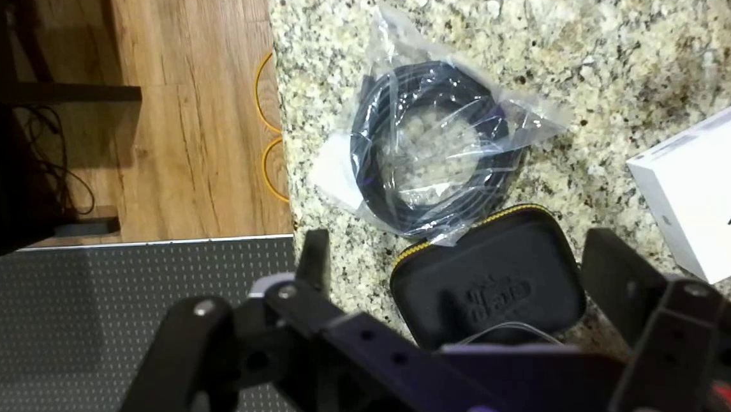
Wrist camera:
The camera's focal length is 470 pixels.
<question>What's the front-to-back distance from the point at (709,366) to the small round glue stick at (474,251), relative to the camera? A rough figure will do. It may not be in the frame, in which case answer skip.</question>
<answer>skip</answer>
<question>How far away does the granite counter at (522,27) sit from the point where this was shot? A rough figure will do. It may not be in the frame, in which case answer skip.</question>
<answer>About 36cm from the camera.</answer>
